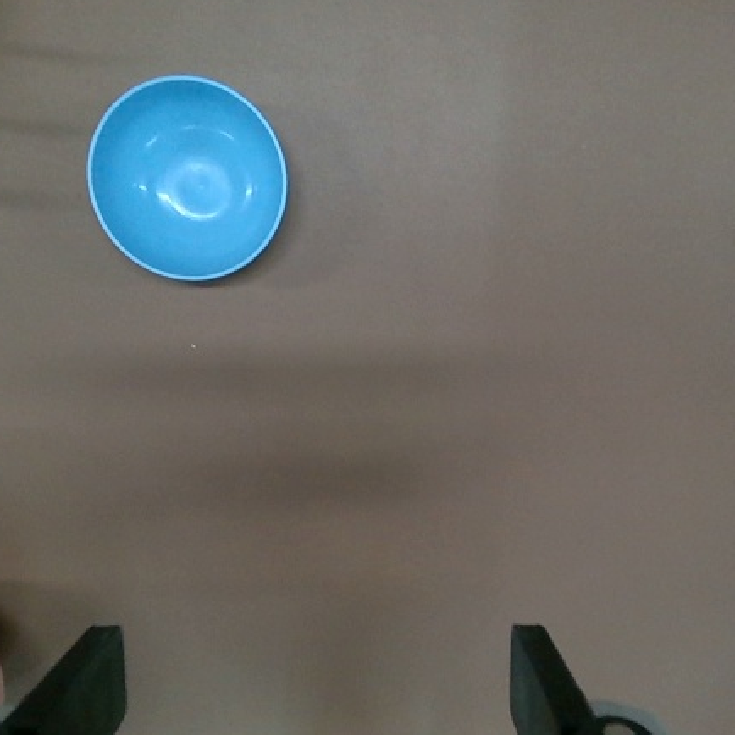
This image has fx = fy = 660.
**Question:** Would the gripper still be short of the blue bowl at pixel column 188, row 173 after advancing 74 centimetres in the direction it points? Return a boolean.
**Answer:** False

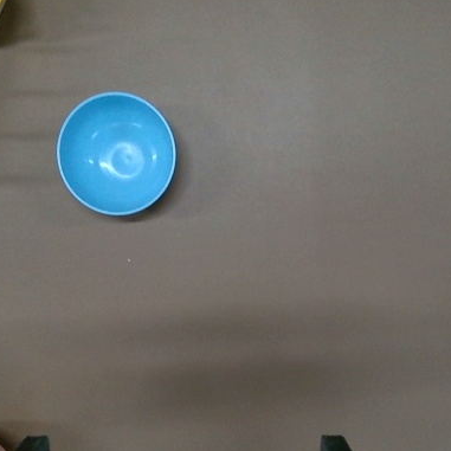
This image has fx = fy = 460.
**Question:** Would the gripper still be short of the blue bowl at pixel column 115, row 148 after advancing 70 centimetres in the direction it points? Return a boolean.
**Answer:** False

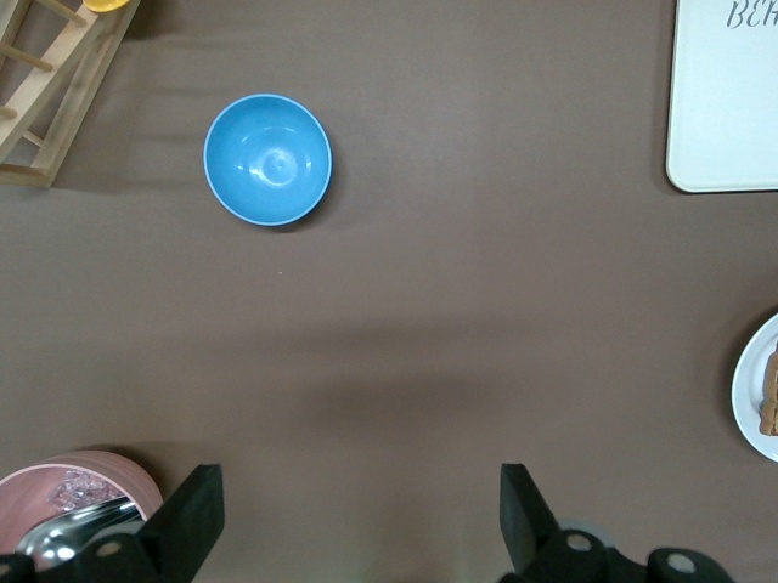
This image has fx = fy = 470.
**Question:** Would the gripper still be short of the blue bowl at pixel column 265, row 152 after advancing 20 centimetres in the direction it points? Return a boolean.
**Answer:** True

